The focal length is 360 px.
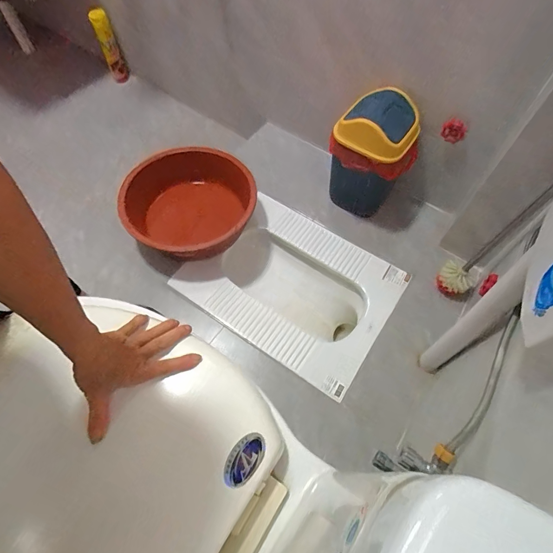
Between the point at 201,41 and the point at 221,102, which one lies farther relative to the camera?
the point at 221,102

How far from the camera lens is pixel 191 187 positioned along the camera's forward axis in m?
1.168

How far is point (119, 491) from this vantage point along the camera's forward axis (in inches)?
17.28

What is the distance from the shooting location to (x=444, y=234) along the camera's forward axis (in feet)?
3.915

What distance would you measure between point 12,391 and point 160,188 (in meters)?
0.809

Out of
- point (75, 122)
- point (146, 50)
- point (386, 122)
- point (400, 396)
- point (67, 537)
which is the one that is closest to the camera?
point (67, 537)

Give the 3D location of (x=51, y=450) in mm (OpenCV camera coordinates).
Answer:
(-267, 209, 451)

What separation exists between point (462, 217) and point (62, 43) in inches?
69.73

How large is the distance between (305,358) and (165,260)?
1.644ft

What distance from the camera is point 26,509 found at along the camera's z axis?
1.365ft

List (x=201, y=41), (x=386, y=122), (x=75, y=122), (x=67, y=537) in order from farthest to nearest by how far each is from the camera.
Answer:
(x=75, y=122) → (x=201, y=41) → (x=386, y=122) → (x=67, y=537)

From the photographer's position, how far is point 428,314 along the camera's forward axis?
984 mm

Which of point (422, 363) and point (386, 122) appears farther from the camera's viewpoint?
point (386, 122)

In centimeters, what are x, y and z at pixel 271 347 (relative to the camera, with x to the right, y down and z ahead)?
(-0.9, 18.9, 96.8)

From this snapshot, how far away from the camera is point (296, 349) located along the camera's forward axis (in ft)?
3.168

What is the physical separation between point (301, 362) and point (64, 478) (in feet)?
1.966

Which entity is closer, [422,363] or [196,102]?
[422,363]

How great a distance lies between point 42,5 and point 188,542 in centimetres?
193.2

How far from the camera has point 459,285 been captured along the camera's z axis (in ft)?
3.249

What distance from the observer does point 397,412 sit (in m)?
0.875

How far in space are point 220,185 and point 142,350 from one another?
77.3 cm

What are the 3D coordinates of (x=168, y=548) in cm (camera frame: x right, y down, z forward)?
(-11.7, 29.9, 40.7)

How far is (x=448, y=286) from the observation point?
39.59 inches
